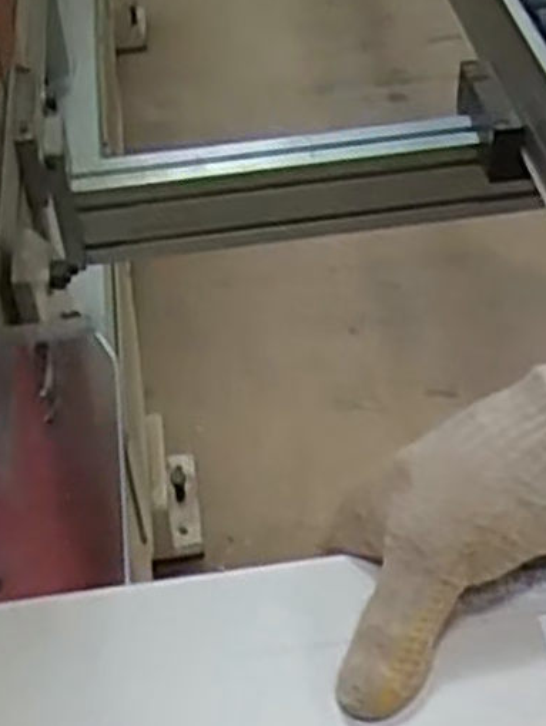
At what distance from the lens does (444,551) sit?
380 mm

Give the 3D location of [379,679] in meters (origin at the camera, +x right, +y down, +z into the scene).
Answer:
(0.037, 0.110, 0.381)

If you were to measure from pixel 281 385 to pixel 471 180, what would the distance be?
1.041 m

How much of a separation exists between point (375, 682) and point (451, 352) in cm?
162.0

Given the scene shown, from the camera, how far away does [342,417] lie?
6.257 ft

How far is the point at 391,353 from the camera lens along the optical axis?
77.34 inches

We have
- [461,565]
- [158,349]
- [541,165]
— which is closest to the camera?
[461,565]

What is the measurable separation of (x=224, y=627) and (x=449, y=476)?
104 mm

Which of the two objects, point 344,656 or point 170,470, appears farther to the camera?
point 170,470

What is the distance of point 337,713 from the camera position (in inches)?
15.17

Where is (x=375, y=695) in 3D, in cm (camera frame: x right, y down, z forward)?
(3.5, 11.5, 37.9)

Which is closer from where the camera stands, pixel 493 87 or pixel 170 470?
pixel 493 87

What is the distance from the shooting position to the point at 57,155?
2.723 feet

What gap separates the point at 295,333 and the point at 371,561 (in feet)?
4.923

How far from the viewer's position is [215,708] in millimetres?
389

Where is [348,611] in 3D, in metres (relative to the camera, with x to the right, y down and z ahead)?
(0.029, 0.095, 0.418)

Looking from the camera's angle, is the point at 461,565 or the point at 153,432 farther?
the point at 153,432

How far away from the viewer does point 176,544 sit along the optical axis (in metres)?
1.583

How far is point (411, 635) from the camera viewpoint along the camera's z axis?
1.256 feet

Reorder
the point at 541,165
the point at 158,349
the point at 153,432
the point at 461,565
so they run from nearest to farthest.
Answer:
the point at 461,565 → the point at 541,165 → the point at 153,432 → the point at 158,349

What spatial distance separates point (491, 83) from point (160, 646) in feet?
2.040

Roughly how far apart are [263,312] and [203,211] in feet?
3.381

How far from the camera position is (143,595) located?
0.422m
